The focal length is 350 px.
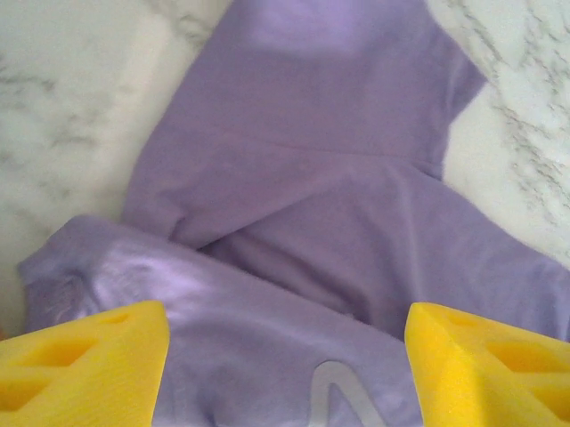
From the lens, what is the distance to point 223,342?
214 mm

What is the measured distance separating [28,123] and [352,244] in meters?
0.197

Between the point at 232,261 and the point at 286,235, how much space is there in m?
0.037

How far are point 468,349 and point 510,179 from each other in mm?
252

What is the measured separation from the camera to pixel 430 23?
23.9 cm

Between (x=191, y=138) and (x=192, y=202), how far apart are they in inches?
1.45

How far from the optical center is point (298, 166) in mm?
219

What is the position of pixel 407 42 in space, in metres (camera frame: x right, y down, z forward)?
(0.084, -0.115, 0.235)

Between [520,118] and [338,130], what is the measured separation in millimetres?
156

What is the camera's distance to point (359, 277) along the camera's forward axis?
23.8 cm

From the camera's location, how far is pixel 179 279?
0.666 feet

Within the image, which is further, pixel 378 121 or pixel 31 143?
pixel 378 121

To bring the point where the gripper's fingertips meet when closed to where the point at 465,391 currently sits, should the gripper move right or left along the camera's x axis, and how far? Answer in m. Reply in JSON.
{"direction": "right", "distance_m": 0.034}

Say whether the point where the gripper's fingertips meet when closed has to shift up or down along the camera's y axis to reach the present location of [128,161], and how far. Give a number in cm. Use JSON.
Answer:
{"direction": "up", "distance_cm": 5.8}

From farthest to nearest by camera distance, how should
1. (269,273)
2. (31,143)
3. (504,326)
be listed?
(269,273) > (31,143) > (504,326)

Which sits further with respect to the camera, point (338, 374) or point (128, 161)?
point (338, 374)

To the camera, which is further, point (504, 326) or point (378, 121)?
point (378, 121)

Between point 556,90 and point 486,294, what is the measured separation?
0.172 metres

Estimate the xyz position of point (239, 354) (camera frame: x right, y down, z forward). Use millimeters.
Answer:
(-28, 89, 217)

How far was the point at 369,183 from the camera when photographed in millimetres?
234

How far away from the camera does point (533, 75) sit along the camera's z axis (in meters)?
0.268

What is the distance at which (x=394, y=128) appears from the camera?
237mm

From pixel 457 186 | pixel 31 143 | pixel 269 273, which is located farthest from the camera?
pixel 457 186

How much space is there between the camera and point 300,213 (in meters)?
0.222

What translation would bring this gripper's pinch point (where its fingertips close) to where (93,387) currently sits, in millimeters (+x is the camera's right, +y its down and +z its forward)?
(-35, 2, -33)

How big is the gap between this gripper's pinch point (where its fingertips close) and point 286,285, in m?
0.129

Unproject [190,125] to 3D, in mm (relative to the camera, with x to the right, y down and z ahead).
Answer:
(-54, -49, 199)
